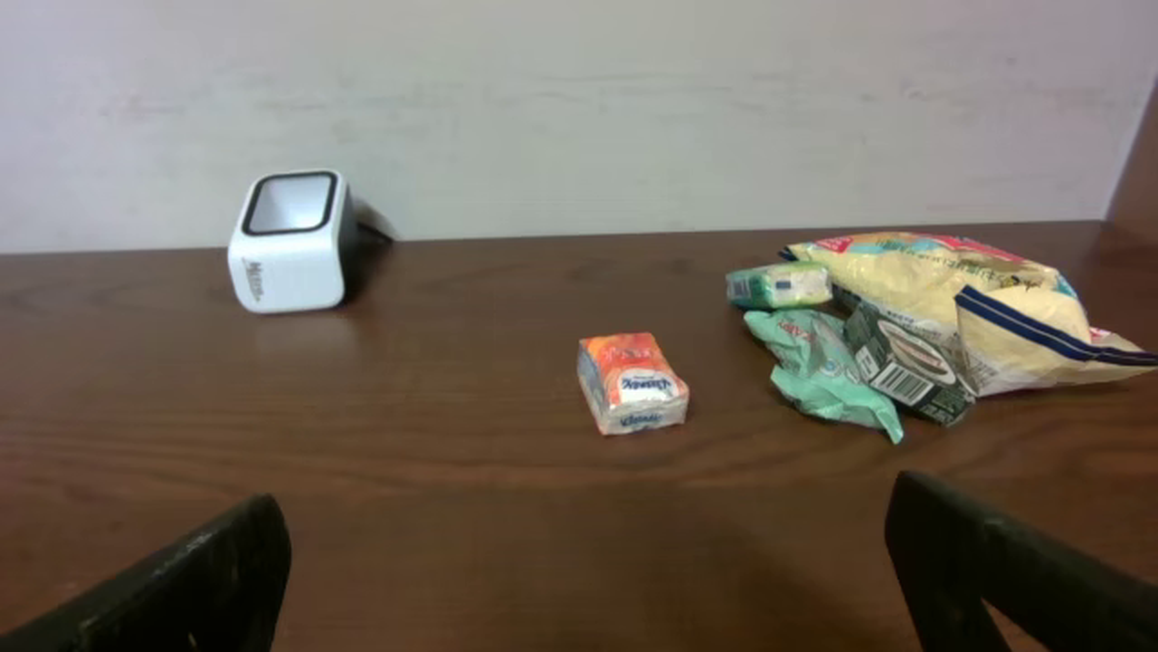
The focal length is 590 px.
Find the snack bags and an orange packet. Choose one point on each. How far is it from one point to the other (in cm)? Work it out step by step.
Snack bags: at (923, 317), depth ~ 39.2 cm
Orange packet: at (632, 384), depth ~ 35.4 cm
Offset in the image plane ~ 20.4 cm
Depth offset = 39.2 - 35.4 = 3.8 cm
Distance = sqrt(offset in the image plane**2 + depth offset**2) = sqrt(20.4**2 + 3.8**2) = 20.8 cm
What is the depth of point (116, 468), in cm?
34.8
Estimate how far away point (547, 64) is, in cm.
53.1
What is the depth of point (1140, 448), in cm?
33.3
